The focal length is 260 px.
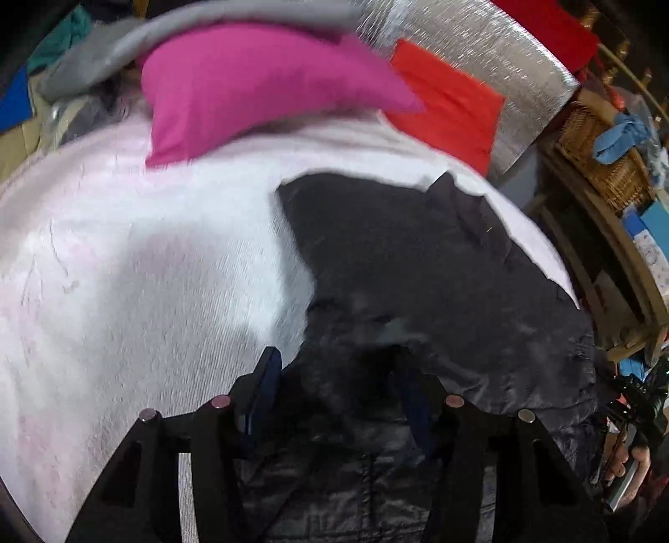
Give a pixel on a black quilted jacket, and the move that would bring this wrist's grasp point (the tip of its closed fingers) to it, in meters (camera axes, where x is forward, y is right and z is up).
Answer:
(418, 272), offset (0.029, 0.054, 0.044)

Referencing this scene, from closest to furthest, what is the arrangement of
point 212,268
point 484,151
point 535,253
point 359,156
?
point 212,268 < point 359,156 < point 535,253 < point 484,151

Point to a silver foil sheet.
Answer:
[480,42]

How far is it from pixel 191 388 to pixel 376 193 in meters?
0.212

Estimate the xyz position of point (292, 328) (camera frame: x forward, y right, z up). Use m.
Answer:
(0.164, -0.027, -0.027)

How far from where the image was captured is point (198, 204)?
18.7 cm

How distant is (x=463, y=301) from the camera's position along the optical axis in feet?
0.517

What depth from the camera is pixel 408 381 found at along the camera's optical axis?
0.092 m

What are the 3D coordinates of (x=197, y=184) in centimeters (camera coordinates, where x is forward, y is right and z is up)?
(19.9, -12.6, 9.4)

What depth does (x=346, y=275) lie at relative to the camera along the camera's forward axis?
0.145m

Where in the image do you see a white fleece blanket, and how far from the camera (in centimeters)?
(146, 272), 14.2 centimeters

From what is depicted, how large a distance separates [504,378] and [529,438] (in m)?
0.099

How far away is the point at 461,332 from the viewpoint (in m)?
0.140

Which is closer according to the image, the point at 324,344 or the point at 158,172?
the point at 324,344

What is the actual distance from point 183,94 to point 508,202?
2.464 feet

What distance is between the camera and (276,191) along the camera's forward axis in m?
0.211

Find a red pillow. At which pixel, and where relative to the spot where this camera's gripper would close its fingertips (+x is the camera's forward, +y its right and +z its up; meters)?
(452, 104), offset (0.415, 0.342, 0.566)

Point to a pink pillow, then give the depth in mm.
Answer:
(250, 84), 192 mm

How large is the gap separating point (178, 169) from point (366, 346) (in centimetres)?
23.8

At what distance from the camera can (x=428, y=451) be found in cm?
6.6

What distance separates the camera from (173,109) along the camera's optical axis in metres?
0.176

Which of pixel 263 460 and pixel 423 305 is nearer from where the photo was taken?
pixel 263 460

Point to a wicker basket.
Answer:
[614,180]
